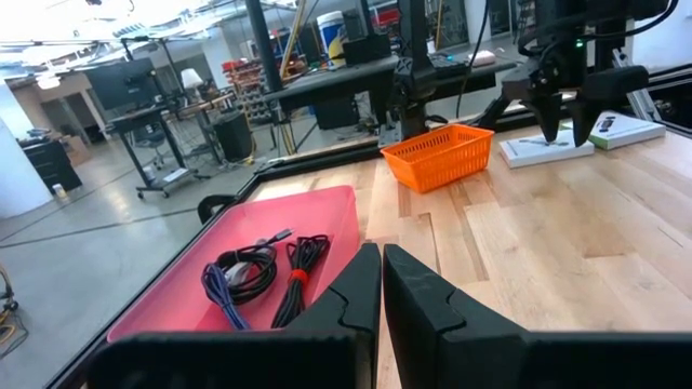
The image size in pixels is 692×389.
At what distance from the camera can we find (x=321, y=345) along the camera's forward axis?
3.5cm

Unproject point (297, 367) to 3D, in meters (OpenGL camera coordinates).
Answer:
(-0.005, -0.017, -0.035)

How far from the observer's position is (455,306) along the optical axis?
66 mm

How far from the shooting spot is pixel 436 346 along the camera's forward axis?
5.9 cm

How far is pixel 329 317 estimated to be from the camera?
6.2 centimetres

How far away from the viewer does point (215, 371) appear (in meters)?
0.036

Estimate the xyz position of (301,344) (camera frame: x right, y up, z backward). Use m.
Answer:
(-0.005, -0.015, -0.035)

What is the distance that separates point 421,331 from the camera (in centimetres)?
6.6

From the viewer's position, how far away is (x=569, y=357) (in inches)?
1.38

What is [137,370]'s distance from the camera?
36 mm

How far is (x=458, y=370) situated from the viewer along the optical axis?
5.0 centimetres

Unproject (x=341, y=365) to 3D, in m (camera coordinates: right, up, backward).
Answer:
(-0.001, -0.017, -0.035)
